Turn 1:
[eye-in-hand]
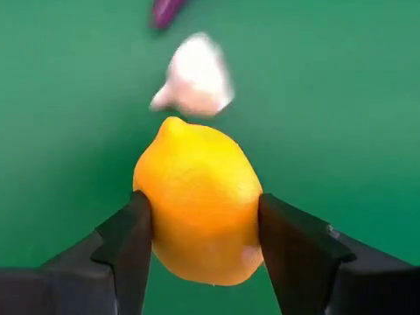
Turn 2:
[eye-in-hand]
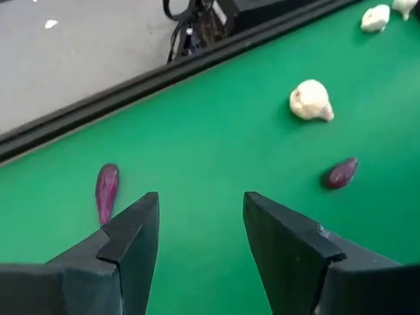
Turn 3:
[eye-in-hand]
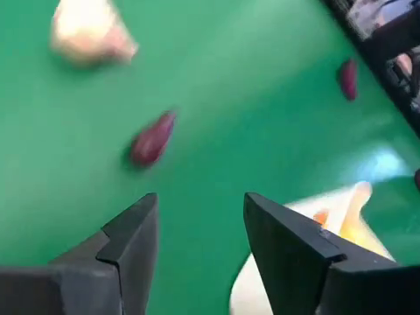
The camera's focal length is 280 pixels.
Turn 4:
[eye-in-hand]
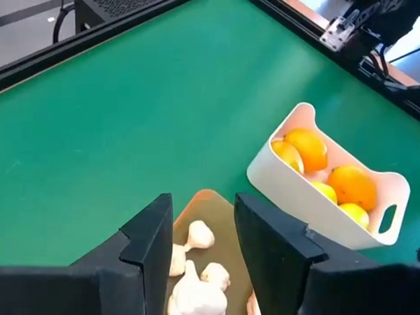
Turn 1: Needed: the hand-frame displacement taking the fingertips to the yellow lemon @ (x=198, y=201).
0.3 centimeters left, 1.0 centimeters up and 1.2 centimeters back in the hand's frame.
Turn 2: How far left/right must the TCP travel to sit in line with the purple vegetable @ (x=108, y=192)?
It comes to 7.6 centimeters left.
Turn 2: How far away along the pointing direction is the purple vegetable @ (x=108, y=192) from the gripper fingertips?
Approx. 15.2 centimeters.
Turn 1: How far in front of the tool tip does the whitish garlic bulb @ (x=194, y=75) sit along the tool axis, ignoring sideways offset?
That'd be 4.0 centimeters.
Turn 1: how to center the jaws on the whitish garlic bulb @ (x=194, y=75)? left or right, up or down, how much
Translate 0.1 centimeters left and 4.8 centimeters up.
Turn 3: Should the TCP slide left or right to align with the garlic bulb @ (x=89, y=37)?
I'm going with left.
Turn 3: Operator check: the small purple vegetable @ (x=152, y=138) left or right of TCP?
For the small purple vegetable @ (x=152, y=138), it's left.
